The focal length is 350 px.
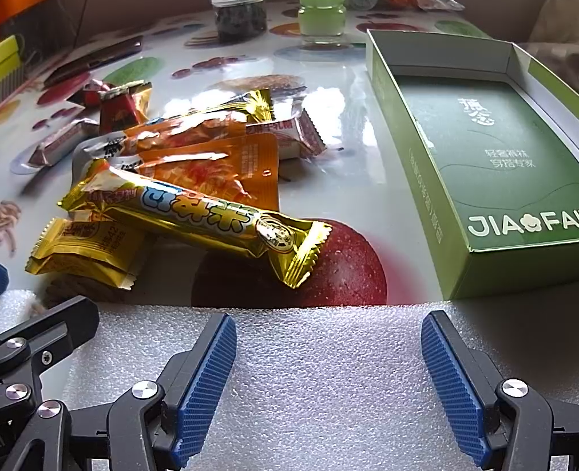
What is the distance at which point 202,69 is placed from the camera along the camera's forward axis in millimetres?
325

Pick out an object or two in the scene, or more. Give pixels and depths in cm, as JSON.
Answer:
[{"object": "open green box", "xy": [511, 147], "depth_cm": 19.3}, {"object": "foam", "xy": [328, 439], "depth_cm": 9.9}]

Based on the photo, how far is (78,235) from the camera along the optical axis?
0.15 meters

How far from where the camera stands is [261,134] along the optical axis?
183 millimetres

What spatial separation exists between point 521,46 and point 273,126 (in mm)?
643

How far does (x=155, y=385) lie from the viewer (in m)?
0.08

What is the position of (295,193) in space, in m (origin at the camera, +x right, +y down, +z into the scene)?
(0.003, -0.022, 0.184)

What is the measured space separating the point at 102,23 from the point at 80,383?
753mm

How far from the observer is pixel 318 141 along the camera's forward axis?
19.7 centimetres

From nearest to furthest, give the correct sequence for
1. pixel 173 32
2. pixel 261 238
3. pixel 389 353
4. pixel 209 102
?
pixel 389 353 → pixel 261 238 → pixel 209 102 → pixel 173 32

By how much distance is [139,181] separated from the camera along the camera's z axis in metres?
0.15

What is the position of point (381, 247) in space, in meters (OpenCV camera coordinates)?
(0.041, 0.006, 0.155)

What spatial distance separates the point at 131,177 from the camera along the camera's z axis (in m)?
0.16

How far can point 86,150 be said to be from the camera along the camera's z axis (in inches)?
7.90

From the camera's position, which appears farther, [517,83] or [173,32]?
[173,32]

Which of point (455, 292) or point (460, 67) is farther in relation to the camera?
point (460, 67)

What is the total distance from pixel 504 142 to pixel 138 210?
22.2cm

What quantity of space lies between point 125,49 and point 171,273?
419mm
